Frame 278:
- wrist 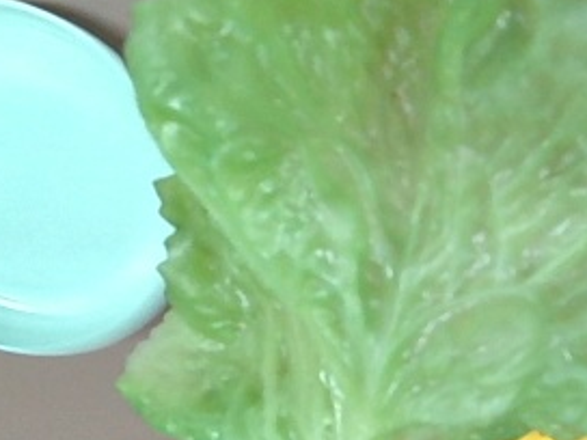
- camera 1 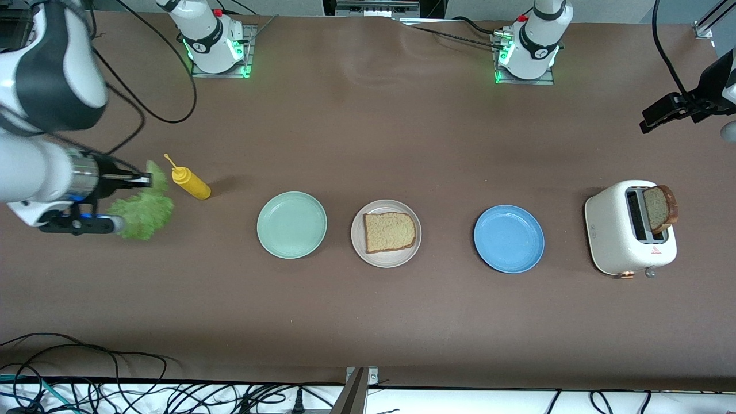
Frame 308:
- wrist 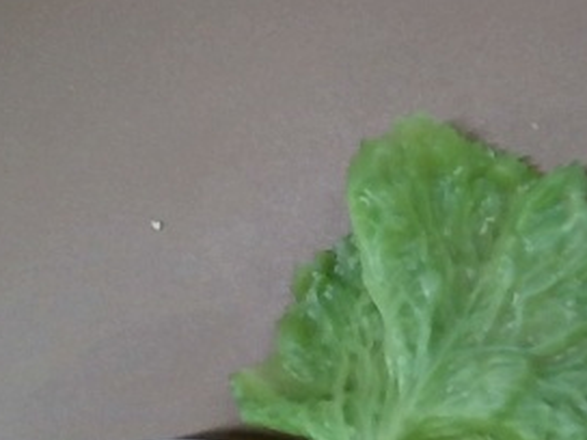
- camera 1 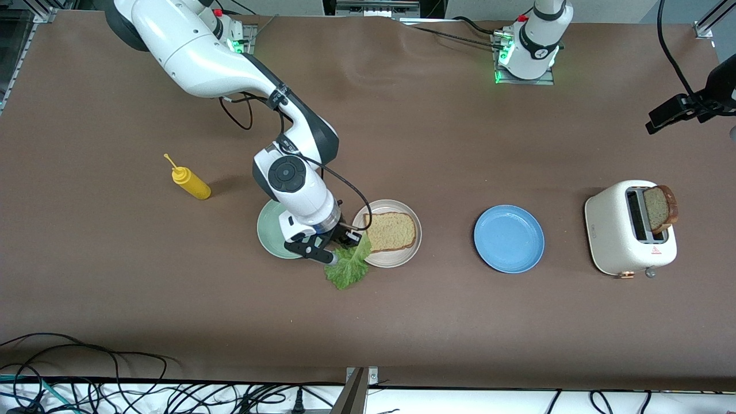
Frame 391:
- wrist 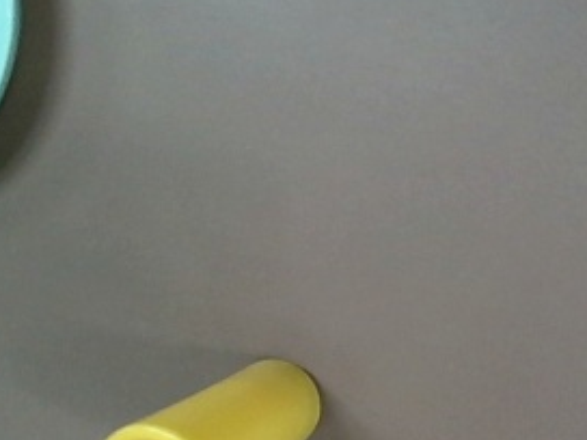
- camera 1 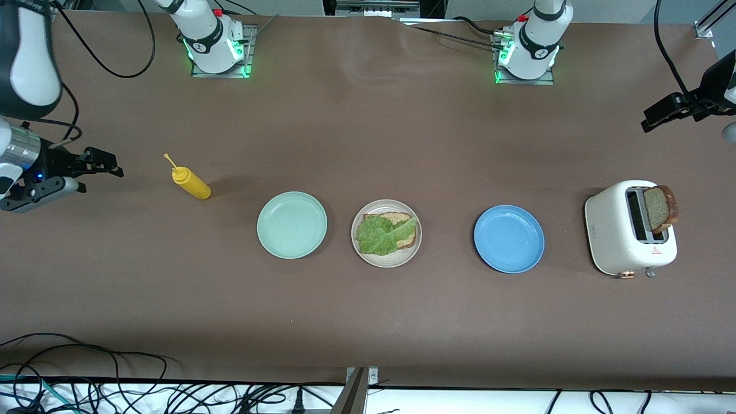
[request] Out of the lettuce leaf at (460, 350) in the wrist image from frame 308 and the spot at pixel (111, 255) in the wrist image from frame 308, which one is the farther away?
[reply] spot at pixel (111, 255) in the wrist image from frame 308
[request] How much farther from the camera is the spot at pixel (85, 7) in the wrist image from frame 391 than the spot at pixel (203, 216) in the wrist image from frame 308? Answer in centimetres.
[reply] 17.4
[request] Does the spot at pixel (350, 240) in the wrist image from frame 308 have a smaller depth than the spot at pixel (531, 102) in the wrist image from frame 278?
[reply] No
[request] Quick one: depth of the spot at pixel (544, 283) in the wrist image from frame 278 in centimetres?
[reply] 14.1
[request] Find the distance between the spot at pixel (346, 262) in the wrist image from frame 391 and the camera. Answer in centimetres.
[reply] 41.7
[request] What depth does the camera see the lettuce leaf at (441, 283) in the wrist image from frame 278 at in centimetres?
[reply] 14.4
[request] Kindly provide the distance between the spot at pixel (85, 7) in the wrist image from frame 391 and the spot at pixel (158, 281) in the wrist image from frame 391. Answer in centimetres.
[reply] 14.4
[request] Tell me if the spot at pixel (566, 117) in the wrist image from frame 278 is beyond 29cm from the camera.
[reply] No
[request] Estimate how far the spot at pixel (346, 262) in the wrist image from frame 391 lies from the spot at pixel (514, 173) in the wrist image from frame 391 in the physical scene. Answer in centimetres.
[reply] 9.3
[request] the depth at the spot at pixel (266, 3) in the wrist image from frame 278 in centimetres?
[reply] 15.8
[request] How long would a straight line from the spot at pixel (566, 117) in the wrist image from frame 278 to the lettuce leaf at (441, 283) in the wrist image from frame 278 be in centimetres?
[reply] 3.6
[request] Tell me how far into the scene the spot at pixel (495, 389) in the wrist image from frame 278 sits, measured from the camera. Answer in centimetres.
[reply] 14.2
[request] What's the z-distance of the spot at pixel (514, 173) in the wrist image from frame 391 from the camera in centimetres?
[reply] 38.8
